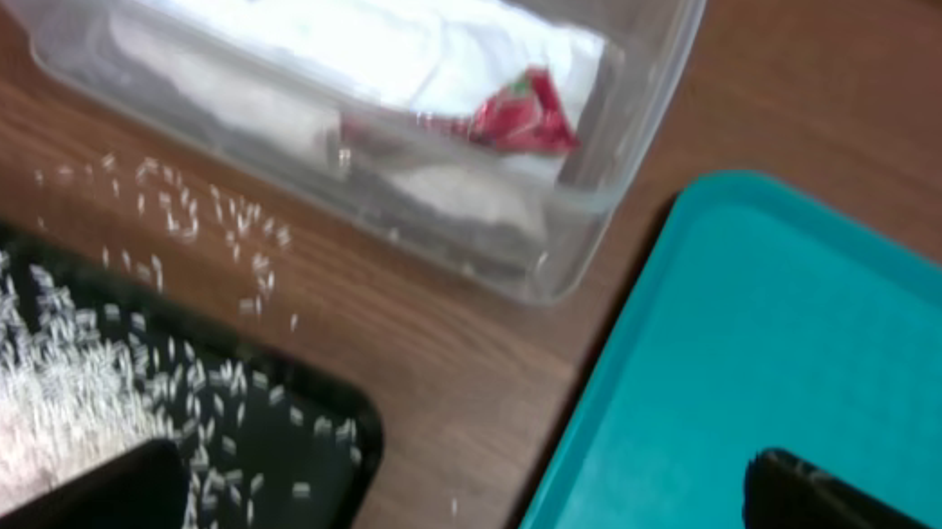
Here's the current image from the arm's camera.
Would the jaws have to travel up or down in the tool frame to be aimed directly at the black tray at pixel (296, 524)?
In the gripper's frame, the vertical direction toward the black tray at pixel (296, 524) is down.
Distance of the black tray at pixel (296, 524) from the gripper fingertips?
The fingertips are 0.190 m from the black tray at pixel (296, 524).
